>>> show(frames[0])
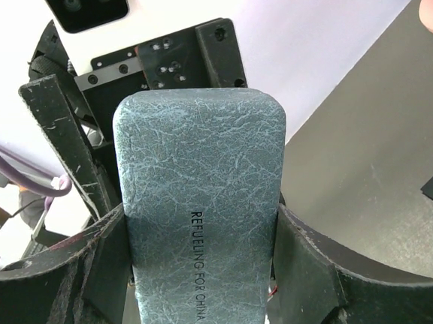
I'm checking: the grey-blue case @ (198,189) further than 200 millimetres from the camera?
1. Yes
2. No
2
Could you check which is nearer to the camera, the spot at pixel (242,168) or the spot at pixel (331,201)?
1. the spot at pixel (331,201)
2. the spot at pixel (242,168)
2
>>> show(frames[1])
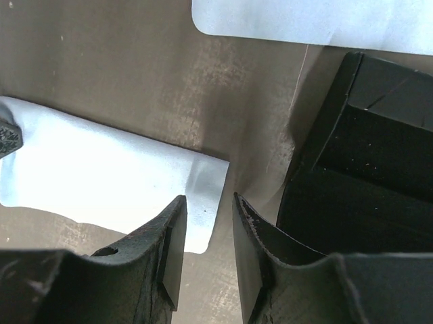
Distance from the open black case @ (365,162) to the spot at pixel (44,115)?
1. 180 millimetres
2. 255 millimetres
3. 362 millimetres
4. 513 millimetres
1
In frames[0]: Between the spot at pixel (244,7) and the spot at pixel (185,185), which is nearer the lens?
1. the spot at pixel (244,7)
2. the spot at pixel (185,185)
2
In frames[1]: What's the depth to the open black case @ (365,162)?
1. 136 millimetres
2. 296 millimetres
1
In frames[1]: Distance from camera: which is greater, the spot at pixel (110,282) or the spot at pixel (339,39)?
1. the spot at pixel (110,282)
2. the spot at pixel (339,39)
2
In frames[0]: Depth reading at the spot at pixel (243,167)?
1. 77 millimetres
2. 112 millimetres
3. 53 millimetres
2
